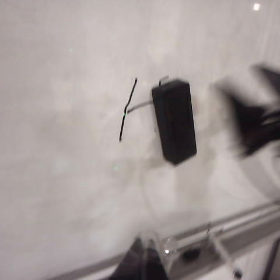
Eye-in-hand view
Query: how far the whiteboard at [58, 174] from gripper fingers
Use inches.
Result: 10.8 in
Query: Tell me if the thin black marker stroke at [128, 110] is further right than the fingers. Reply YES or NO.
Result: NO
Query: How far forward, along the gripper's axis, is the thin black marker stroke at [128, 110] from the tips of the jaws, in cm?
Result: 27.1 cm
